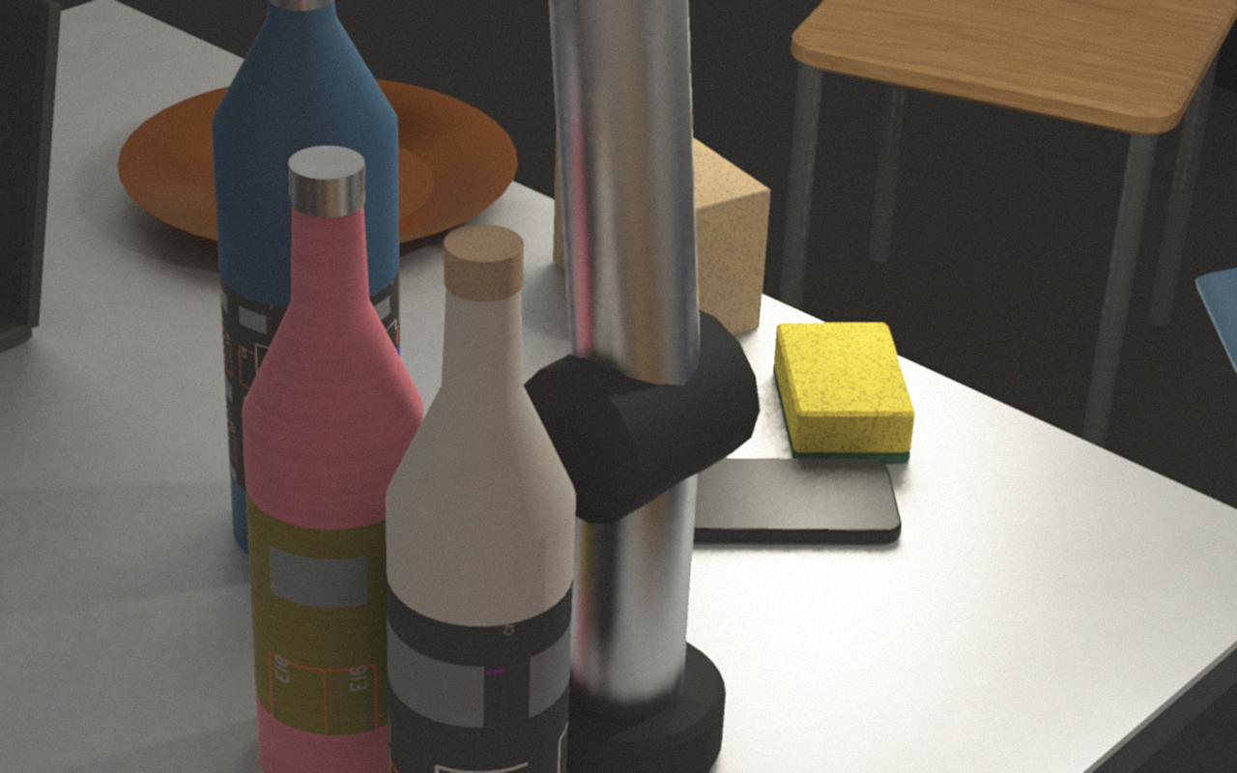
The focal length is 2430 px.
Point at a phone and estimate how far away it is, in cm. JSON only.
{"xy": [796, 501], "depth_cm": 129.8}
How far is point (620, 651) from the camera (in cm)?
107.5
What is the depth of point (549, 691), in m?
0.99
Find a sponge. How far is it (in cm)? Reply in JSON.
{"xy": [843, 391], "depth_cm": 134.8}
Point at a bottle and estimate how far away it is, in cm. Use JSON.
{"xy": [479, 545], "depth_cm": 94.0}
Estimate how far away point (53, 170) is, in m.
1.61
